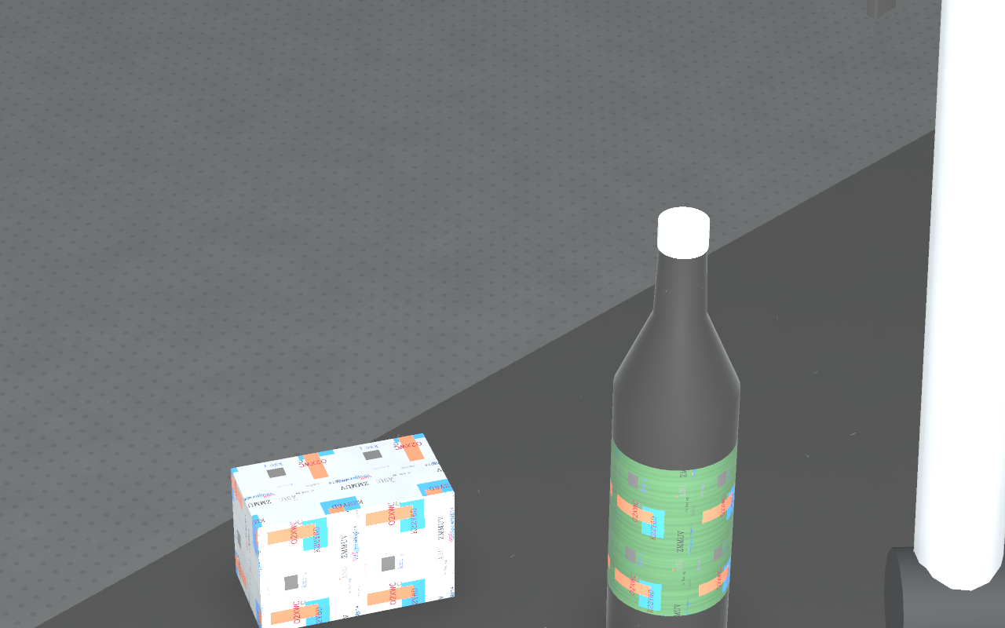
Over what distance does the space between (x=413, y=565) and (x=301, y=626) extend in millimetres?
80

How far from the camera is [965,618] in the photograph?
1.810 meters

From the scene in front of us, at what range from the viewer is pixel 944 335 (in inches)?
69.24

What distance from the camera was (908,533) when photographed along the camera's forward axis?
6.856 ft

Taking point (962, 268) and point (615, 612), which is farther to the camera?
point (615, 612)

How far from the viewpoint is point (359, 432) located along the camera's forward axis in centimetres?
349.2

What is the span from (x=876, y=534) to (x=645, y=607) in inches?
8.32

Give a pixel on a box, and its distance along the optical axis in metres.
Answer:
(344, 532), 1.974 metres

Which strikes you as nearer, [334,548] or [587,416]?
[334,548]

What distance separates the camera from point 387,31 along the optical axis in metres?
4.270

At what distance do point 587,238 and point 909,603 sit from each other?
6.705ft

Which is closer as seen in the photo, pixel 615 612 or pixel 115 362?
pixel 615 612

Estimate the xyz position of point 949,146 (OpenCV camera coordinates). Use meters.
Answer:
(0.241, -0.091, 1.720)

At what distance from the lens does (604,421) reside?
2.194 m

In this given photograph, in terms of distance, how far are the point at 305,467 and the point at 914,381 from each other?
0.477 meters

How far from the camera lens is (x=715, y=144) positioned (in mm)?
4024

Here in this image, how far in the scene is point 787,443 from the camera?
217.3 cm

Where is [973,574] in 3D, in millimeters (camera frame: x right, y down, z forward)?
(268, 148, 1808)
